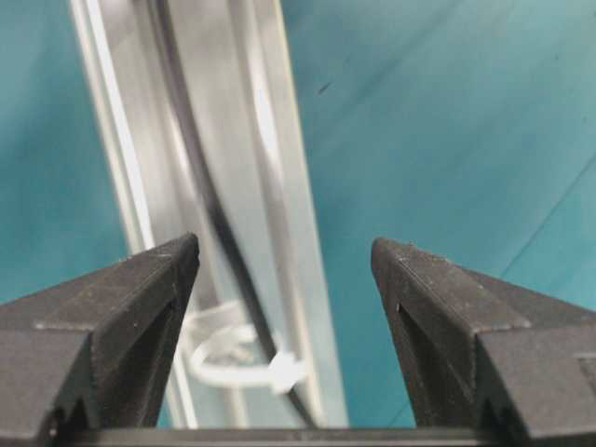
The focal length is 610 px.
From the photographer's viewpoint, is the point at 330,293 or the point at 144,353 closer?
the point at 144,353

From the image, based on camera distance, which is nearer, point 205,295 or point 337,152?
point 205,295

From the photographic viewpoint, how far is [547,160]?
0.31 m

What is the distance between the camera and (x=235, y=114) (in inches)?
8.65

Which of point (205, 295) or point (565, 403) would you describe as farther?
point (205, 295)

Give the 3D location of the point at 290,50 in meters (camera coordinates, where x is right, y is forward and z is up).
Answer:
(-0.002, 0.231, 0.069)

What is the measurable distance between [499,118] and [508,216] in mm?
49

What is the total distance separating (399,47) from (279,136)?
0.07 m

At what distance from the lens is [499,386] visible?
0.246ft

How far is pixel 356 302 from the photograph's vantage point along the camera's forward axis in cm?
26.4

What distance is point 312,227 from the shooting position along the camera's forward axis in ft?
0.78

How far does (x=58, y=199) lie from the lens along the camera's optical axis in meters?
0.20

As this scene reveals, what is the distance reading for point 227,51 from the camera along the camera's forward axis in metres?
0.21

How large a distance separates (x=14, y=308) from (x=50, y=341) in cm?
1.5

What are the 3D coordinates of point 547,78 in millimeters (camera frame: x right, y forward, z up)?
(128, 306, 78)

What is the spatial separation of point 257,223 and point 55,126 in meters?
0.08

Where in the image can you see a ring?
(238, 358)

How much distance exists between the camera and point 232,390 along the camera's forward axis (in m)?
0.21
